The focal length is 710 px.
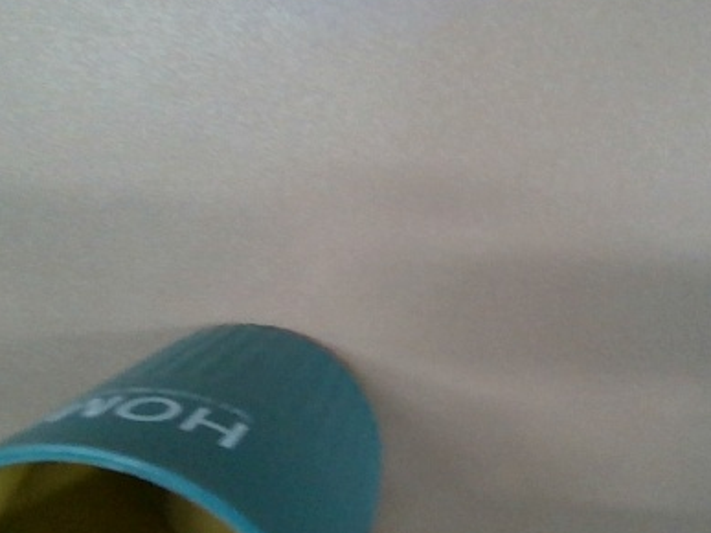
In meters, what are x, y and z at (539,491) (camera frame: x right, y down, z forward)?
(0.053, 0.065, 0.197)

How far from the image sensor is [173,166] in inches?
7.81

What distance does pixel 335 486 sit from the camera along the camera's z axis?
0.148 meters

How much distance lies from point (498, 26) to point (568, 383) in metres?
0.095

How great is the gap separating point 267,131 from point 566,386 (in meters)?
0.106

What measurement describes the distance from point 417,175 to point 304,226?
3.4cm

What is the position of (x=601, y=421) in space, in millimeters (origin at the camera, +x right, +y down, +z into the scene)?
(69, 43, 191)

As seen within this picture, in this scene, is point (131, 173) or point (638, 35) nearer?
point (638, 35)

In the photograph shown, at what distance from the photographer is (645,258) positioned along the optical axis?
0.184 metres

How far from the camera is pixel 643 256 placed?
0.602 ft

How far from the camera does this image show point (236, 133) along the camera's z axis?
195 millimetres

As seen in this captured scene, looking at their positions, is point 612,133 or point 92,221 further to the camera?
point 92,221

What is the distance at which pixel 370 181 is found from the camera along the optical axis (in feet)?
0.628

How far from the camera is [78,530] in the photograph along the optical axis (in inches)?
7.10

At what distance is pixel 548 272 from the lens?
188mm

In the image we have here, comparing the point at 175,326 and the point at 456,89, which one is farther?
the point at 175,326

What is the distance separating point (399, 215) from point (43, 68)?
4.07 inches

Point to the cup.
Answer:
(175, 510)
